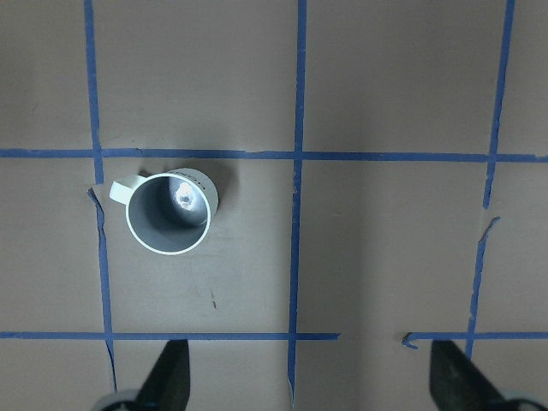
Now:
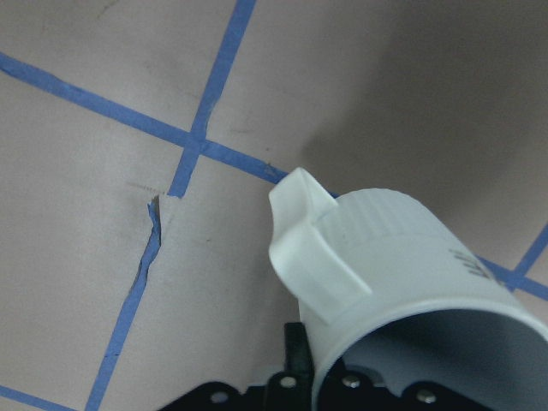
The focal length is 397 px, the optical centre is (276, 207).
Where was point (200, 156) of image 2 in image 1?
[102, 158]
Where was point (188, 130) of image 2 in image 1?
[91, 148]
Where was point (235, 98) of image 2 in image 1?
[105, 123]
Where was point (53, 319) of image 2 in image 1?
[67, 279]
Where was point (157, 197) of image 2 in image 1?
[91, 187]
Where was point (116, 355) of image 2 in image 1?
[108, 288]
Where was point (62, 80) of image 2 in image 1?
[25, 149]
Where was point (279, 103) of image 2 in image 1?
[127, 116]
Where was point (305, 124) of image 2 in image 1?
[144, 121]
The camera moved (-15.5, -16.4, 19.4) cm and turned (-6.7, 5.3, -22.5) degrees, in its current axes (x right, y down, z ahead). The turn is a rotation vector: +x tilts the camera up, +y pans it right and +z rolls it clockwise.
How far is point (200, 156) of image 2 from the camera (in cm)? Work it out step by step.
Same point in image 1: (102, 158)
Lens distortion: small
Corrected for the turn = (102, 158) rotated by (6.7, -5.3, 22.5) degrees = (95, 32)
Disparity in y = 32 − 156 = -124 px
Pixels from centre = 32 − 207 = -175 px
Depth = (focal length × move down − pixels from centre × move ahead) / disparity = (397 × (-16.4) − (-175) × 19.4) / (-124) = (-6510.8 − (-3395)) / (-124) = -3115.8 / (-124) = 25.1 cm
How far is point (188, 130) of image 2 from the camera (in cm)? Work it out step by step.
Same point in image 1: (91, 148)
Lens distortion: small
Corrected for the turn = (91, 148) rotated by (6.7, -5.3, 22.5) degrees = (87, 16)
Disparity in y = 16 − 130 = -114 px
Pixels from centre = 16 − 207 = -191 px
Depth = (focal length × move down − pixels from centre × move ahead) / disparity = (397 × (-16.4) − (-191) × 19.4) / (-114) = (-6510.8 − (-3705.4)) / (-114) = -2805.4 / (-114) = 24.6 cm
